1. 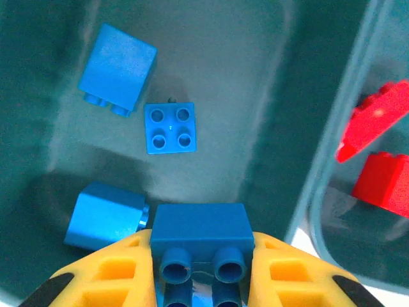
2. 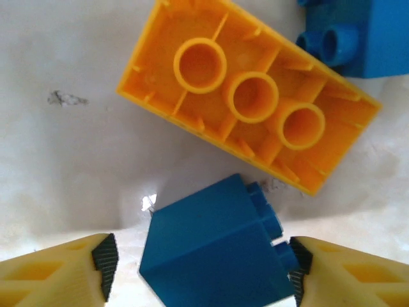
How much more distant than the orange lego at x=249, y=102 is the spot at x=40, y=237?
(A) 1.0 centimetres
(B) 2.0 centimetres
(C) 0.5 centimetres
(B)
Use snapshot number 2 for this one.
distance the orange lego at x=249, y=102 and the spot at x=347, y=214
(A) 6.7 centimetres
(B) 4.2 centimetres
(A)
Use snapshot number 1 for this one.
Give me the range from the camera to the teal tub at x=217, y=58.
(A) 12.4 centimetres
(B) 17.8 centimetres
(B)
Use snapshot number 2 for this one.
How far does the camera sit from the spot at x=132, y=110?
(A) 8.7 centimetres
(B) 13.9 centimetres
(A)
